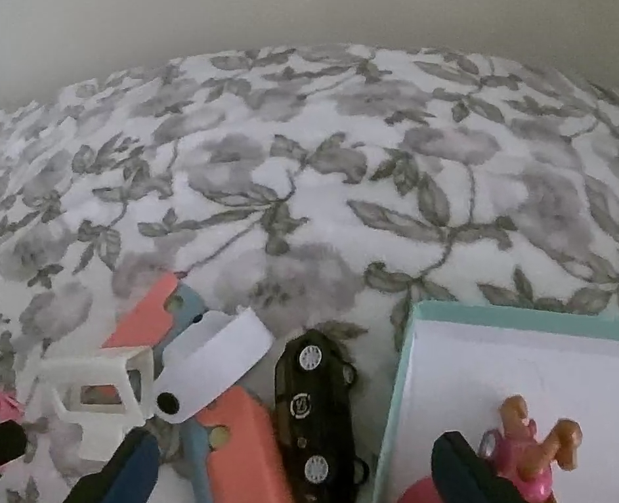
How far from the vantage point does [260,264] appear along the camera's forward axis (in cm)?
22.3

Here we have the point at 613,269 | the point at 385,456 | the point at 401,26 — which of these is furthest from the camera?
the point at 401,26

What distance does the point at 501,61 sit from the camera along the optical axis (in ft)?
1.094

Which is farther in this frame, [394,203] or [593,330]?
[394,203]

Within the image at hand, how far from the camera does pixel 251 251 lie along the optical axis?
230mm

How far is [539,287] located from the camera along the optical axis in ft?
0.624

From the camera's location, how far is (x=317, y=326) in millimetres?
196

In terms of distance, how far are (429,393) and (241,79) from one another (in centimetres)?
32.3

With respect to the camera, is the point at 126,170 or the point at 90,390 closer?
the point at 90,390

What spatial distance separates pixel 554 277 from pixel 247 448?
18.0cm

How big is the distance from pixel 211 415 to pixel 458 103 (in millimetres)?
283

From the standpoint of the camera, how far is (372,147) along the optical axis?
262 millimetres

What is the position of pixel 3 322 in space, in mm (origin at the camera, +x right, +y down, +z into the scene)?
(-227, 42, 235)

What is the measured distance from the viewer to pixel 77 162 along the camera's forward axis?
337mm

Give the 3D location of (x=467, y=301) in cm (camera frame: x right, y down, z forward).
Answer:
(8.0, 2.3, 19.3)

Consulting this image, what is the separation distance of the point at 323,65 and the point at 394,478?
341 mm

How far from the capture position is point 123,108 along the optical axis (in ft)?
1.248

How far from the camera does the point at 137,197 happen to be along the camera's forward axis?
10.99 inches

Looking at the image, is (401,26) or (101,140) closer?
(101,140)

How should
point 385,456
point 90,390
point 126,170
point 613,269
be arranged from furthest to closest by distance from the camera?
point 126,170
point 613,269
point 90,390
point 385,456

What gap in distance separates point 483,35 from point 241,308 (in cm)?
37.8

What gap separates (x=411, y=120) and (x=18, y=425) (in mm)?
314

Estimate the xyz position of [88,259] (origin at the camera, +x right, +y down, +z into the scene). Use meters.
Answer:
(-0.154, 0.000, 0.253)
